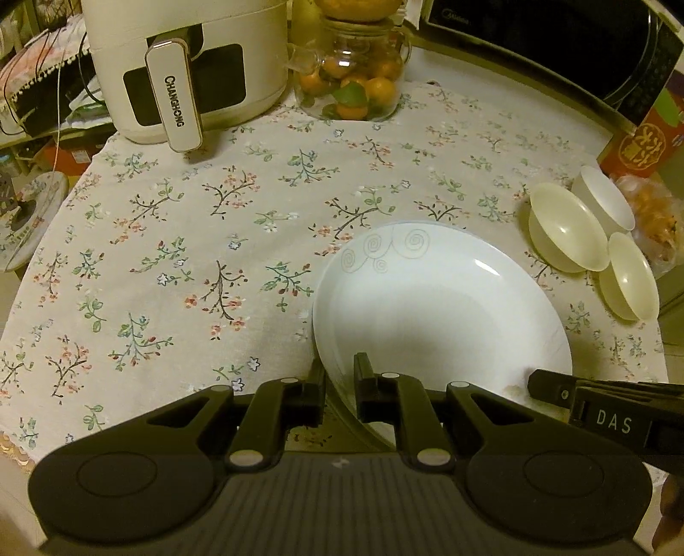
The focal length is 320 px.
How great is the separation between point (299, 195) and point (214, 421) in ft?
0.790

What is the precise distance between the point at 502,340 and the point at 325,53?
33.9cm

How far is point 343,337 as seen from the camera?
0.191 m

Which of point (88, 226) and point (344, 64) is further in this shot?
point (344, 64)

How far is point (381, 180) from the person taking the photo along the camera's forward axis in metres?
0.302

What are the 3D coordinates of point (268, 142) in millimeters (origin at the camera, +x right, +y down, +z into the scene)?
(-76, -157, 307)

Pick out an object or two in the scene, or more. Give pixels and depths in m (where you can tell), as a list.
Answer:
- floral tablecloth [192, 256]: 0.244 m
- white air fryer [184, 64]: 0.189 m
- microwave [555, 38]

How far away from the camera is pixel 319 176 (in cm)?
29.4

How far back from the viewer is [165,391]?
19.3cm

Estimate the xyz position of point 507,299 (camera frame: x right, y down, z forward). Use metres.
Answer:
(0.126, 0.007, 0.214)

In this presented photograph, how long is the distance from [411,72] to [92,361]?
1.919 ft

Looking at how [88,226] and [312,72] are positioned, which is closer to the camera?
[88,226]

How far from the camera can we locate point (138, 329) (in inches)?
8.33

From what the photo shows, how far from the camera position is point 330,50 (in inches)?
11.17

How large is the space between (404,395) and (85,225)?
13.56 inches

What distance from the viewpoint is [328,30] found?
0.850 ft

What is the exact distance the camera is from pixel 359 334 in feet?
0.651
